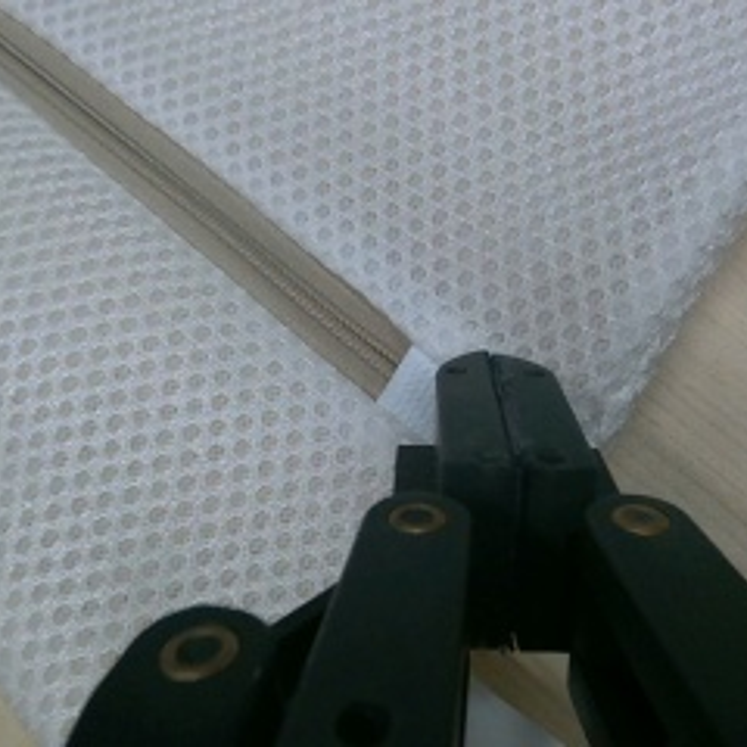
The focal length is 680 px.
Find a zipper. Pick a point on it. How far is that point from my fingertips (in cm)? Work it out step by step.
Where the fingertips would meet: pixel (485, 412), depth ≈ 11.2 cm
Zipper: pixel (175, 194), depth ≈ 12.7 cm
Ahead = object depth - fingertip depth = 12.7 - 11.2 = 1.5 cm
Right of the fingertips ≈ -5.7 cm
Down from the fingertips ≈ -4.0 cm
Straight-line distance = √(ahead² + right² + down²) = √(1.5² + (-5.7)² + (-4.0)²) = 7.1 cm
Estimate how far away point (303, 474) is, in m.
0.096
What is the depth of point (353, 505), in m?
0.094
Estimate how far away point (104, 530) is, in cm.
9.7
